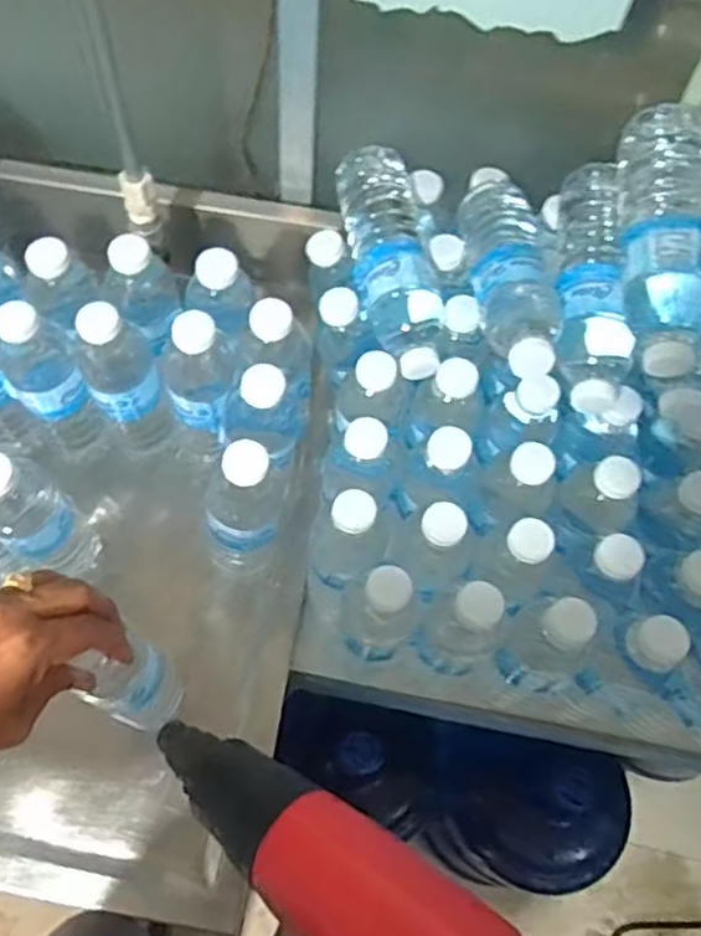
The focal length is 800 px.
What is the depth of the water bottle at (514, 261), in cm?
64.7
